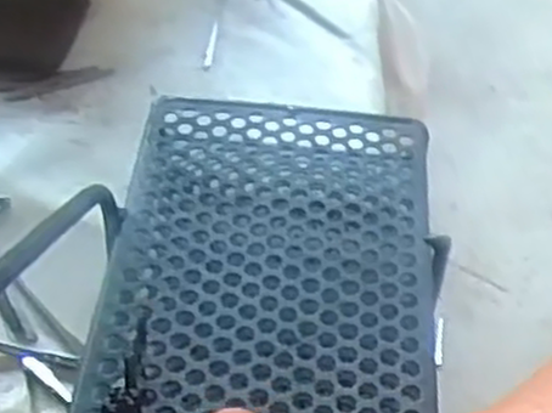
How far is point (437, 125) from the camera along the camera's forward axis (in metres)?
1.436

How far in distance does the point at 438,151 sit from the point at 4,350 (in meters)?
0.999

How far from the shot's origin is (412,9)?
65.73 inches

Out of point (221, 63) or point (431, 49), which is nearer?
point (221, 63)

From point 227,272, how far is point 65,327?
0.110 metres

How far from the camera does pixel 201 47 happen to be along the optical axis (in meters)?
0.668

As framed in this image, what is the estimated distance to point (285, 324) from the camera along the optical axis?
16.51 inches

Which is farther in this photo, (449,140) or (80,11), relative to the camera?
(449,140)

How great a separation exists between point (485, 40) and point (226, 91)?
1.102 meters

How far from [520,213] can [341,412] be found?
1.020 m

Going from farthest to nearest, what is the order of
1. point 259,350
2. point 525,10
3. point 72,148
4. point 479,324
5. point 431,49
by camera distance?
point 525,10, point 431,49, point 479,324, point 72,148, point 259,350

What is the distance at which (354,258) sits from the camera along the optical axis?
0.446m

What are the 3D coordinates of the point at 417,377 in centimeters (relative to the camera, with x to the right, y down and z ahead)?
(5.9, 7.2, 40.2)

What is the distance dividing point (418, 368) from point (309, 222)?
3.63 inches

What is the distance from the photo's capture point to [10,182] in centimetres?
55.7

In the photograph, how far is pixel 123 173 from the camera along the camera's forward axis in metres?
0.573

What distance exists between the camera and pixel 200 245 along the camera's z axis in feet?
1.484

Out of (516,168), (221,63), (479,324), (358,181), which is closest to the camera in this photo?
(358,181)

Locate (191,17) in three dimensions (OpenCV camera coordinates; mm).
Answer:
(-61, -136, 690)

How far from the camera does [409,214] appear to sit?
1.534ft

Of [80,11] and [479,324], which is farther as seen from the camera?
[479,324]

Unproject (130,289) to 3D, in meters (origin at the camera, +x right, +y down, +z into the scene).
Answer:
(-0.063, 0.036, 0.428)

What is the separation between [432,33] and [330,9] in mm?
932
